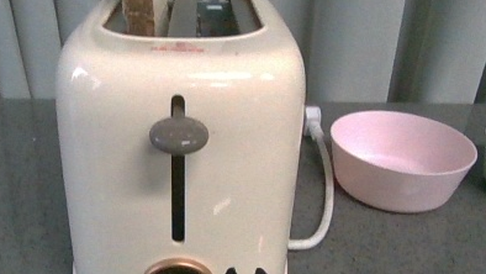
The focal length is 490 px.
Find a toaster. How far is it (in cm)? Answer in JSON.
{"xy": [179, 125], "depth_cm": 20.0}
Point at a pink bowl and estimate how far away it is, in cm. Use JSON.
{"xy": [428, 158], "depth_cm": 44.8}
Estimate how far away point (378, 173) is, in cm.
37.7
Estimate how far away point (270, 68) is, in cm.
22.2
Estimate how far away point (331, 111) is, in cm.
58.7
